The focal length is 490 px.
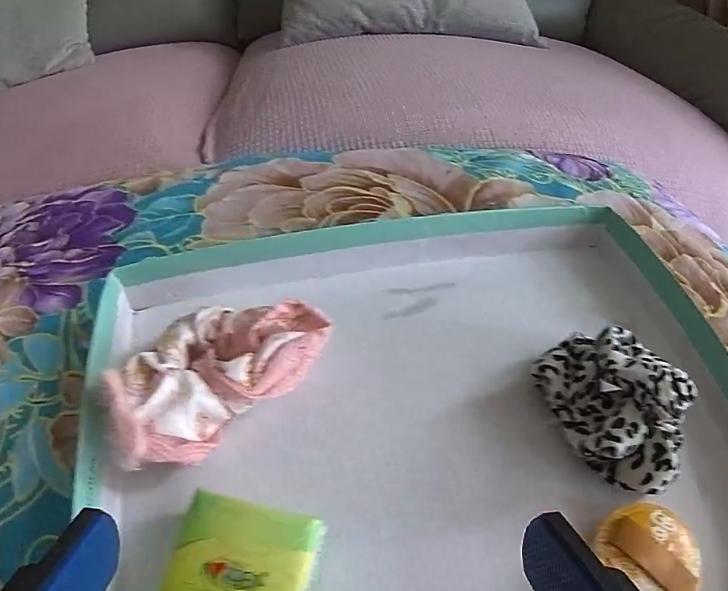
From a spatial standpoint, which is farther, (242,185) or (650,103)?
(650,103)

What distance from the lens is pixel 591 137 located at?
1.502 ft

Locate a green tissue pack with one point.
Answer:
[233, 590]

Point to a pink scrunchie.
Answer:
[213,378]

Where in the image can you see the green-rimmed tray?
[94,383]

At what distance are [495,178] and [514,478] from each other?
0.24 m

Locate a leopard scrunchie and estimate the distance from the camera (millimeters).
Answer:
(617,405), 170 millimeters

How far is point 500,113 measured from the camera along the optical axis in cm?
46.5

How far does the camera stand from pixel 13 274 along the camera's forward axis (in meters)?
0.27

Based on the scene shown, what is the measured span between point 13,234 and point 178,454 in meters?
0.27

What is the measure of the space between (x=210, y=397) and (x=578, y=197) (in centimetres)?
29.7

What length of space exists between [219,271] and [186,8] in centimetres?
77.9

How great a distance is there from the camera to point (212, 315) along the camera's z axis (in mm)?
203

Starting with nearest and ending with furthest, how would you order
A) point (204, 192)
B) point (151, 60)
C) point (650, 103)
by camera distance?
point (204, 192) → point (650, 103) → point (151, 60)

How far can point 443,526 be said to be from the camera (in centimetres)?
16.5

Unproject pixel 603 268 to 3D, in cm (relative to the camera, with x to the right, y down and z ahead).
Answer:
(14.7, -2.1, 27.4)

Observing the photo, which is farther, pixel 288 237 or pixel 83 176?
pixel 83 176

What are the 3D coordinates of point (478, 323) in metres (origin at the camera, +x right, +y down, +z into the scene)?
(0.057, 0.013, 0.238)

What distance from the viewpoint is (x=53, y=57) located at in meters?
0.61

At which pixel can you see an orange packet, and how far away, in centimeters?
(652, 547), 13.8 centimeters

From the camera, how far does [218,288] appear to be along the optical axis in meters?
0.25

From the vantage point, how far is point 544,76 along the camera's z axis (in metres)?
0.56

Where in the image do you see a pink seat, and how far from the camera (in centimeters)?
(387, 105), 46.4 centimeters
